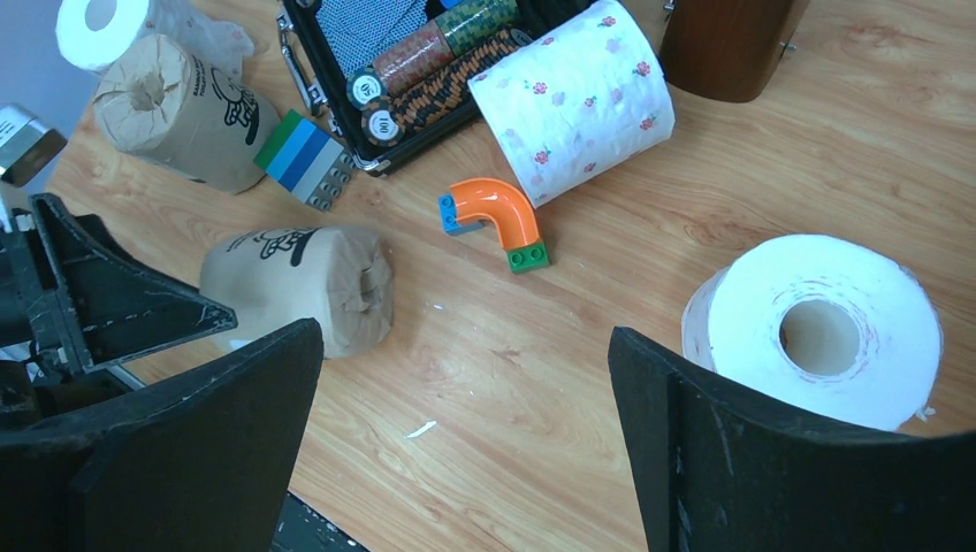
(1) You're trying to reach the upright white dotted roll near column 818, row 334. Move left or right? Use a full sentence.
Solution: From the hand's current position, the upright white dotted roll near column 818, row 334 is to the right.
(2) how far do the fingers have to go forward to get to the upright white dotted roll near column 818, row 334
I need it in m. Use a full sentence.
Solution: Along the gripper's pointing direction, the upright white dotted roll near column 818, row 334 lies ahead of the fingertips by 0.064 m.
